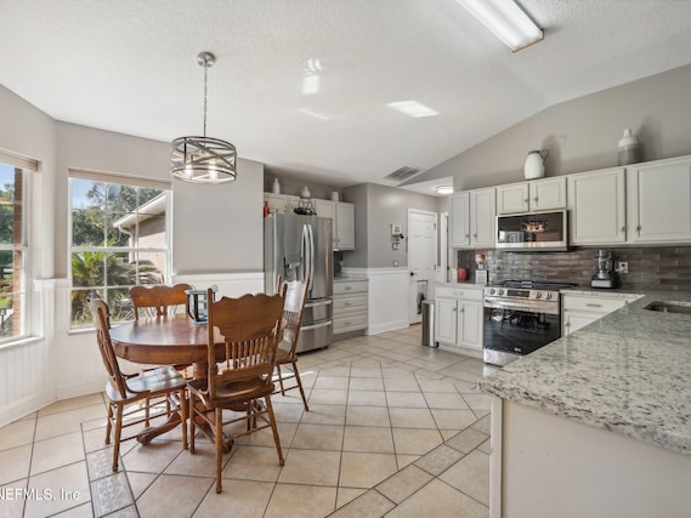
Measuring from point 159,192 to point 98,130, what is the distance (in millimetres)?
760

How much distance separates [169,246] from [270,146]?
1615mm

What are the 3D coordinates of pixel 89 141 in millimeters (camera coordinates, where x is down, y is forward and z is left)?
(-1119, 3070, 2441)

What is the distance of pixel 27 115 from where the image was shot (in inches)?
103

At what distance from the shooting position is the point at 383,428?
245 cm

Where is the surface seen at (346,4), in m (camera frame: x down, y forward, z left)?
(-1.64, 2.14, 0.00)

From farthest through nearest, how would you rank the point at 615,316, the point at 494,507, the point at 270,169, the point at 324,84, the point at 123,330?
the point at 270,169 > the point at 324,84 > the point at 123,330 > the point at 615,316 > the point at 494,507

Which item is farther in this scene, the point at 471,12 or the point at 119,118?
the point at 119,118

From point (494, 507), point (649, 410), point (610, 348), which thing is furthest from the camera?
point (610, 348)

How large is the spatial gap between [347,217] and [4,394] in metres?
4.36

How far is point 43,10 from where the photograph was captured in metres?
1.85

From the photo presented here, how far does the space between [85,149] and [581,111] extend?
5132 millimetres

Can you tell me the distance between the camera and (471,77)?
3.14 meters

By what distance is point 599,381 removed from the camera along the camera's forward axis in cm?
82

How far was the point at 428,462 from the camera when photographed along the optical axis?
2.06m

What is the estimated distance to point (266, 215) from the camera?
439 centimetres

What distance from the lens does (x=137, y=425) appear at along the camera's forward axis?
97.4 inches

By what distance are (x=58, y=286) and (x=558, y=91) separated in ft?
17.4

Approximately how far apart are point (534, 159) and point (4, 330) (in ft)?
17.5

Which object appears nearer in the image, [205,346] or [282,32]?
[205,346]

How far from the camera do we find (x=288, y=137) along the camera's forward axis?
375 centimetres

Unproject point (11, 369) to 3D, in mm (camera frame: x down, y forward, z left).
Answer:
(866, 2506, 2619)

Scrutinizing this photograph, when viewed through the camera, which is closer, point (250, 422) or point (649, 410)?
point (649, 410)
